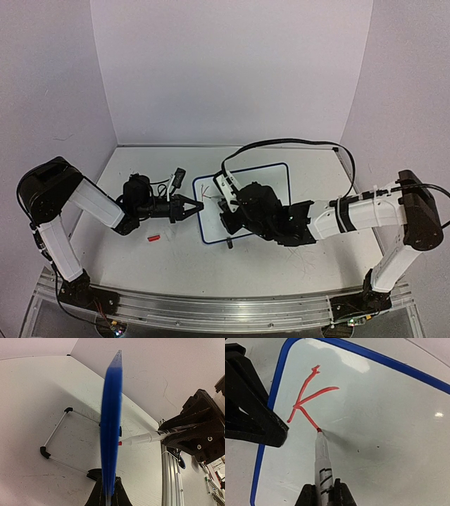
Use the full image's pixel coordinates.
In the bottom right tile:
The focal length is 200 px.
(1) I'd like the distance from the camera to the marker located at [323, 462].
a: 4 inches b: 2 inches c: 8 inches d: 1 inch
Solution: a
